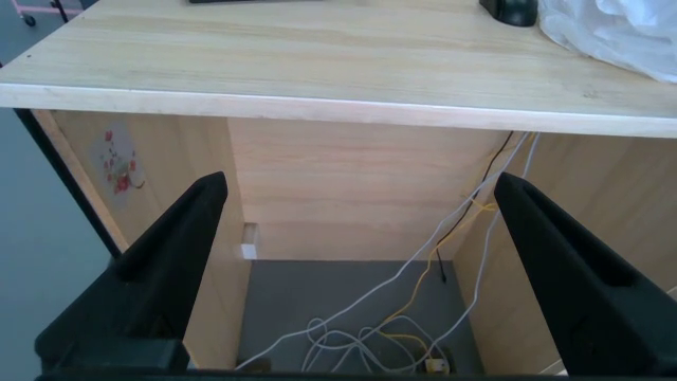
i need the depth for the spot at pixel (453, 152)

89.6 centimetres

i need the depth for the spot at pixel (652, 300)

7.8 centimetres

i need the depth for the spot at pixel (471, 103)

26.0 centimetres

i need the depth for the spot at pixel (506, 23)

38.7 centimetres

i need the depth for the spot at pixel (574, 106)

27.2 centimetres

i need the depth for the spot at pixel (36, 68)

23.8 centimetres

